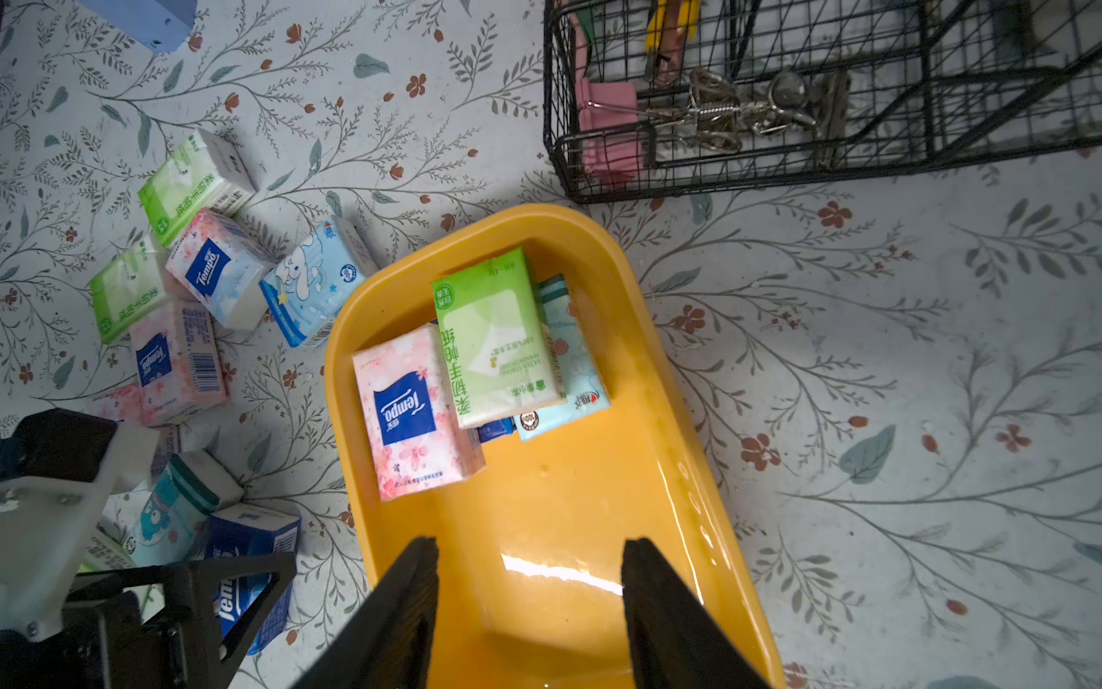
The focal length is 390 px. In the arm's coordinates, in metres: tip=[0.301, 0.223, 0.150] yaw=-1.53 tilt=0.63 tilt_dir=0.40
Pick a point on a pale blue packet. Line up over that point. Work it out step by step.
Pale blue packet: at (315, 278)
Going straight down, the gripper lands at: (595, 459)
Error right in the picture ≈ -0.184 m
Error up in the picture ≈ 0.107 m
Picture right, in the arm's axes = (cos(yaw), sin(yaw)) = (cos(-1.53), sin(-1.53)) = (0.041, -0.999)
Picture up, in the arm's axes = (-sin(yaw), cos(yaw)) = (0.999, 0.041)
Move = error right × picture right + error up × picture up = -0.184 × (0.041, -0.999) + 0.107 × (0.999, 0.041) = (0.099, 0.188) m
Goal = tip + move = (0.301, 0.223) + (0.099, 0.188) = (0.400, 0.411) m
Distance to move = √(0.099² + 0.188²) = 0.212 m
Lined up before the move (within 0.02 m)? 0.212 ≥ 0.02, so no
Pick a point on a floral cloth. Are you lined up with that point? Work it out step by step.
Floral cloth: at (878, 321)
Going straight down, the gripper lands at: (595, 459)
Error right in the picture ≈ 0.152 m
Error up in the picture ≈ 0.075 m
Picture right, in the arm's axes = (cos(yaw), sin(yaw)) = (cos(-1.53), sin(-1.53)) = (0.041, -0.999)
Picture up, in the arm's axes = (-sin(yaw), cos(yaw)) = (0.999, 0.041)
Move = error right × picture right + error up × picture up = 0.152 × (0.041, -0.999) + 0.075 × (0.999, 0.041) = (0.081, -0.149) m
Goal = tip + move = (0.301, 0.223) + (0.081, -0.149) = (0.382, 0.074) m
Distance to move = √(0.081² + (-0.149)²) = 0.170 m
Lined up (within 0.02 m)? 0.170 ≥ 0.02, so no
